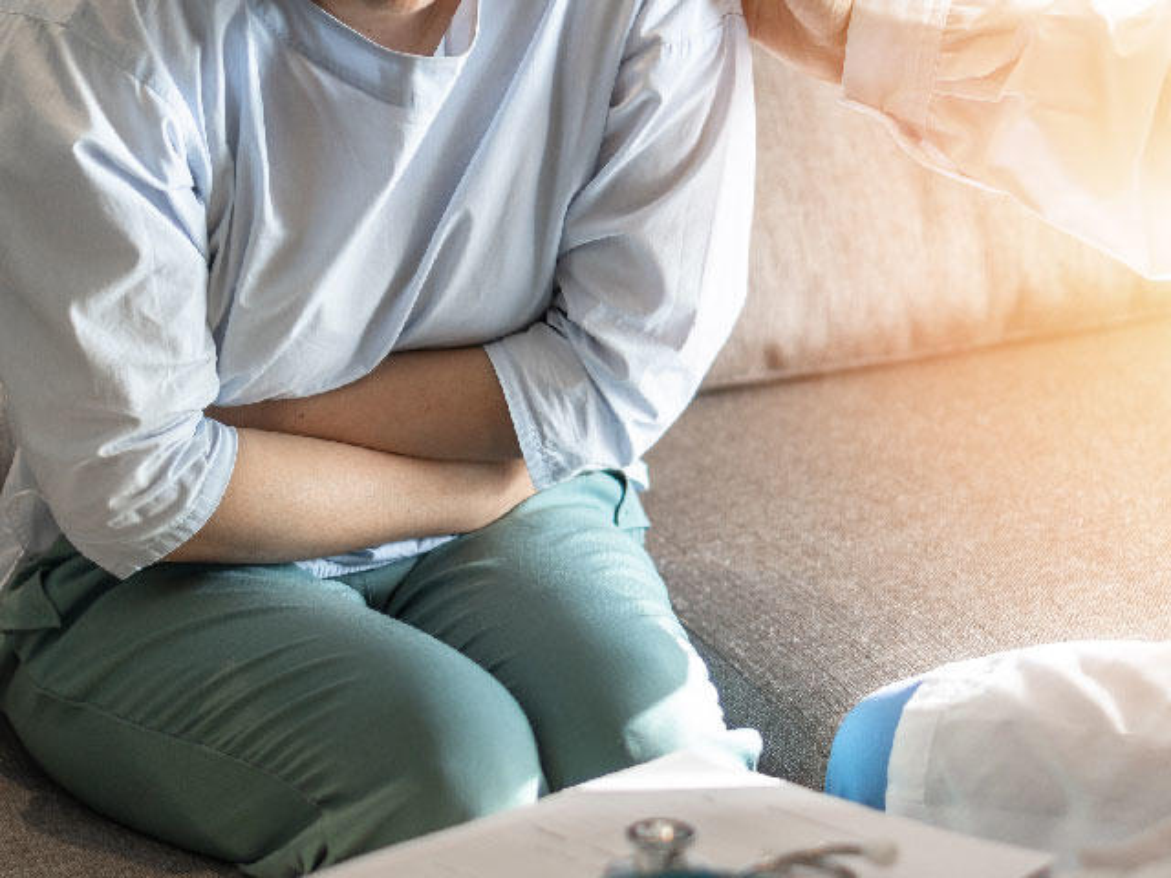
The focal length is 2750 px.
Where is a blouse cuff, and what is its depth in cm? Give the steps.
Pixel: (185, 524)
Edges: (114, 575), (238, 447)
Apparent span = √((238 − 114)² + (575 − 447)²) = 178 px
Physical span ≈ 12.5 cm
Depth = focal length × physical span ÷ apparent span = 2750 × 12.5 ÷ 178 = 193.1 cm
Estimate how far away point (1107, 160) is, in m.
1.978
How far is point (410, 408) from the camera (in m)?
2.022
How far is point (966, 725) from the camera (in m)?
1.796
